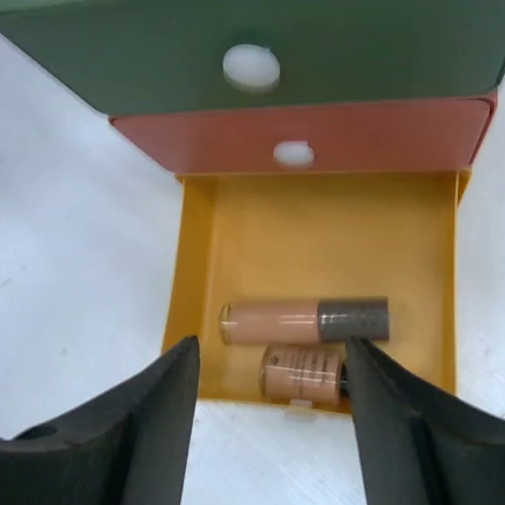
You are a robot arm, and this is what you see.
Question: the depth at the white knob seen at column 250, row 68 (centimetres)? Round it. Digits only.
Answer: 16

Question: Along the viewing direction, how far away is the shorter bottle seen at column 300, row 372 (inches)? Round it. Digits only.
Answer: 12

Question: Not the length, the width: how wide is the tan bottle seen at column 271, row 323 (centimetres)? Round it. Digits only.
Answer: 3

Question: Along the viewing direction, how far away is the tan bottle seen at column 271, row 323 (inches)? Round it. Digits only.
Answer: 12

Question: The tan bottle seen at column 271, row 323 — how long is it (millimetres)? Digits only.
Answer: 117

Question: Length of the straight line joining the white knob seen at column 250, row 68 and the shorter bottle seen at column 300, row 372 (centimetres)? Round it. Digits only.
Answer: 19

